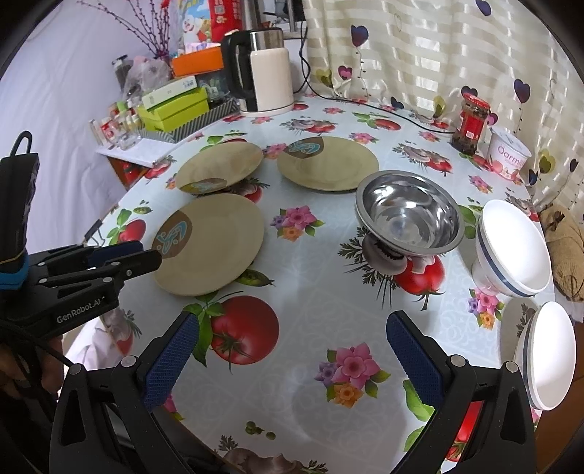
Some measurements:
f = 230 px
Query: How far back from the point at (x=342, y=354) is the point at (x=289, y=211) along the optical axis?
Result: It's 4.1 inches deeper.
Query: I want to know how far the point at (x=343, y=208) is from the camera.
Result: 10.6 inches from the camera.
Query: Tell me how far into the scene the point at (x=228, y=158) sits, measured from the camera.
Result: The camera is 13.8 inches from the point at (x=228, y=158).
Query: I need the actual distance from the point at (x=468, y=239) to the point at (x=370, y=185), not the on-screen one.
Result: roughly 6.0 inches
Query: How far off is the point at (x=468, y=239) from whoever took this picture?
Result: Approximately 8.8 inches.
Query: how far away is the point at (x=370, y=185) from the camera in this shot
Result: About 9.5 inches from the camera.
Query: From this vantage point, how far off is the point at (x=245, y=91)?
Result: Estimated at 16.0 inches.
